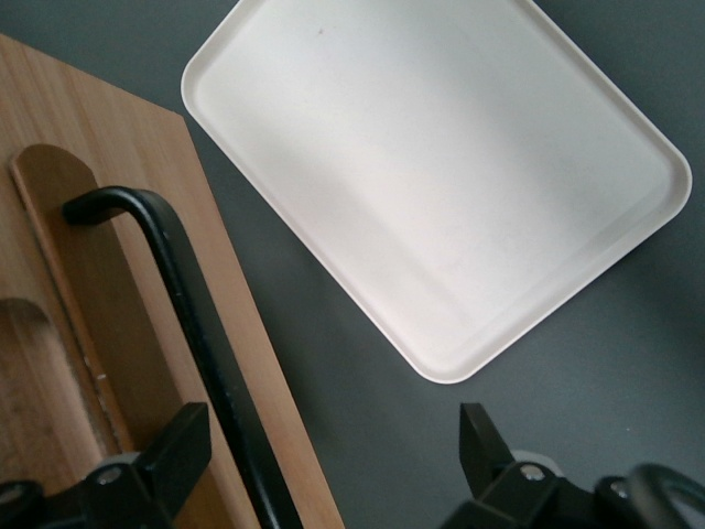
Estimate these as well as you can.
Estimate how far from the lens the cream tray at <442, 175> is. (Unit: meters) 0.363 meters
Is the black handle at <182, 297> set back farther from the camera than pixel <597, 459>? No
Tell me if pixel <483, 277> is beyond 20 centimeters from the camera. Yes
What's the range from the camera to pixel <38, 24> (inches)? 16.9 inches
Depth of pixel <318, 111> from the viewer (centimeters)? 38.0 centimeters
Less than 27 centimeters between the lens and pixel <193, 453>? Yes
